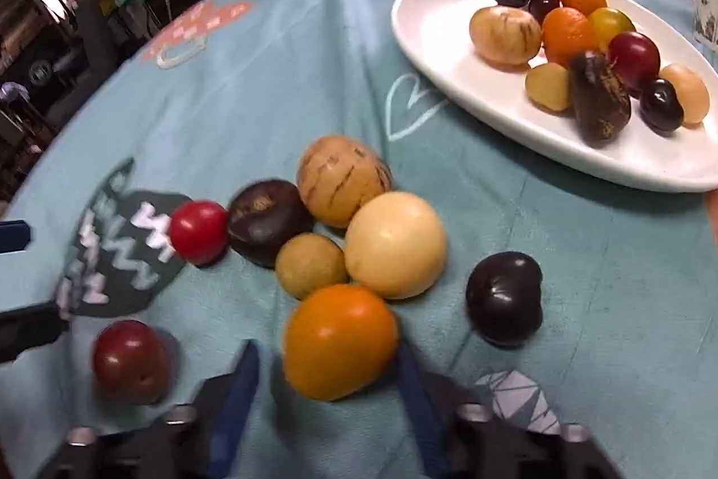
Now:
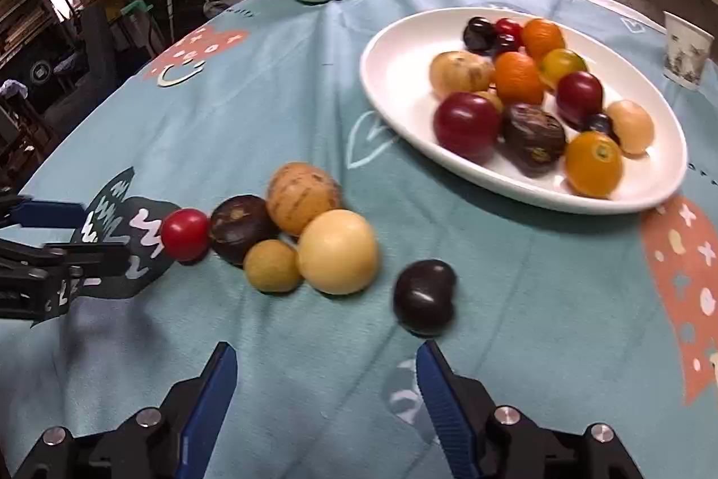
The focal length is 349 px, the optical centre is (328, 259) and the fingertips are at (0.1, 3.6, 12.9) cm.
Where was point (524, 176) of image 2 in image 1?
[591, 147]
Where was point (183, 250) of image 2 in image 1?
[197, 251]
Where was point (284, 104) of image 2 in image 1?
[303, 72]
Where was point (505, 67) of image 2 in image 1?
[558, 24]
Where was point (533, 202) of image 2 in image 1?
[609, 178]
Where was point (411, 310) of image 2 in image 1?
[491, 315]
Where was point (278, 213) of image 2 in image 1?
[314, 199]
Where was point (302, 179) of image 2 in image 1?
[342, 156]
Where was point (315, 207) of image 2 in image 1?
[362, 190]
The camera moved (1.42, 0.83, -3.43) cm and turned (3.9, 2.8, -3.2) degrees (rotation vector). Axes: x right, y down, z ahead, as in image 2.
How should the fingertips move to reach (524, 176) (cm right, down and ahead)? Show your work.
Match in image 1: (591, 147)
Lens distortion: too large to triangulate
Depth by eye ≈ 17.4 cm
Right of the camera ≈ 11.3 cm
Down from the camera ≈ -4.8 cm
Offset = (right, down, depth) - fingertips = (11.3, -4.8, 17.4) - (0.1, 3.6, 12.9) = (11.2, -8.4, 4.5) cm
Is that point where the fingertips would close? no
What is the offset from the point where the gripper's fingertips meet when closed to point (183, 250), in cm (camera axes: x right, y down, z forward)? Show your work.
Match in image 1: (197, 251)
Lens distortion: small
With the camera's turn undone = (197, 251) rotated by (-3.9, -2.8, 3.2) degrees = (177, 267)
Shift in y = 267 - 250 = 17 px
Pixels from centre = 267 - 259 = 8 px
Depth = (focal length * move down - pixels from centre * move ahead) / shift = (349 * 0.83 - 8 * (-3.43)) / 17 = (289.67 - (-27.44)) / 17 = 317.11 / 17 = 18.7 cm
Right of the camera ≈ -8.3 cm
Down from the camera ≈ -0.5 cm
Offset = (right, down, depth) - fingertips = (-8.3, -0.5, 18.7) - (0.1, 3.6, 12.9) = (-8.4, -4.1, 5.8) cm
Is that point where the fingertips would close? no
